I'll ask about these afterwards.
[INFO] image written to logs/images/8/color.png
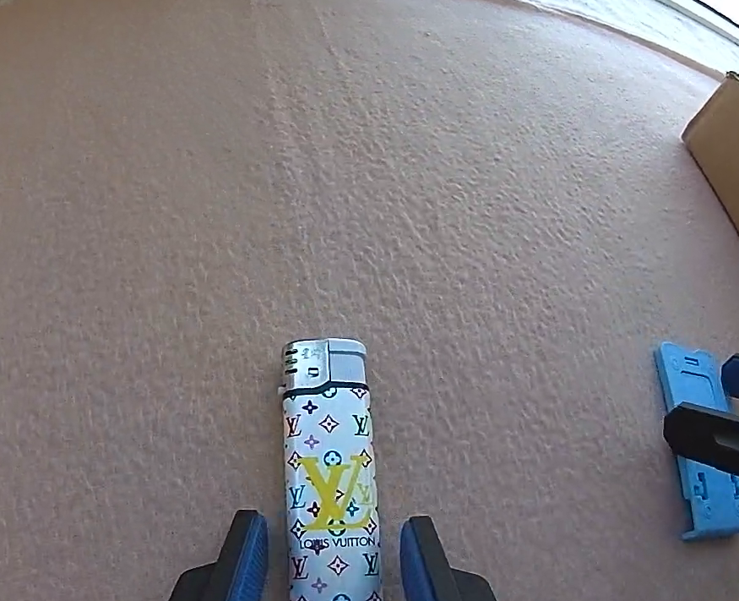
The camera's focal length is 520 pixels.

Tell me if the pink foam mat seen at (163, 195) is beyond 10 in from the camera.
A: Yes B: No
B

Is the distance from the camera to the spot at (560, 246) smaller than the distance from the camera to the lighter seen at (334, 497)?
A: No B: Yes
A

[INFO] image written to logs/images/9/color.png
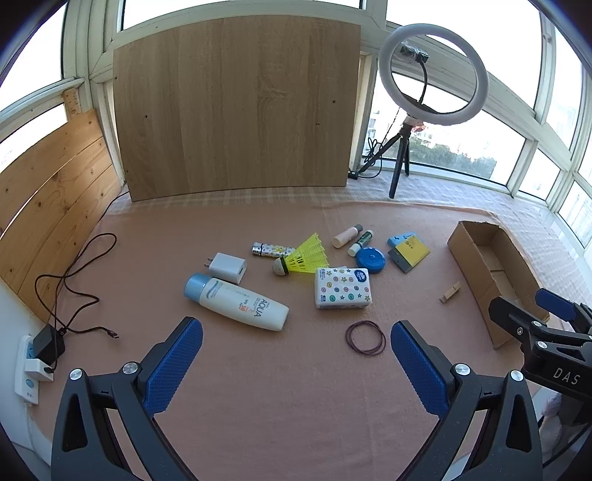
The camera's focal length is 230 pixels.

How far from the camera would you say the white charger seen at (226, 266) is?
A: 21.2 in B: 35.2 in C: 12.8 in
C

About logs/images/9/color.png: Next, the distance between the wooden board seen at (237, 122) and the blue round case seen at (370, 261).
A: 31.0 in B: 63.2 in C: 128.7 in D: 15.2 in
D

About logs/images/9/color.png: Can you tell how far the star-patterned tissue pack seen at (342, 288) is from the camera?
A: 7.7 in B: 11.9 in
B

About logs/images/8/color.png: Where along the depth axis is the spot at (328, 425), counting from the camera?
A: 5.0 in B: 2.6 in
A

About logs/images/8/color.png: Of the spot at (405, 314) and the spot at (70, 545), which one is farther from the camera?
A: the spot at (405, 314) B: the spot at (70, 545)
A

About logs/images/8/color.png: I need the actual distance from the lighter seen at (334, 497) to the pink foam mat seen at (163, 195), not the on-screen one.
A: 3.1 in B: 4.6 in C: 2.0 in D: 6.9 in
B

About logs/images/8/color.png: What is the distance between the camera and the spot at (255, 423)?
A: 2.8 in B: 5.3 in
B

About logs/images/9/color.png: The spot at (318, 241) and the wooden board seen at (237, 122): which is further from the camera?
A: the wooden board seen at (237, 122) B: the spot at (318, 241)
A

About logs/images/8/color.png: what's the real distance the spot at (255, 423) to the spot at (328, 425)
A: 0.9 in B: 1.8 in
A

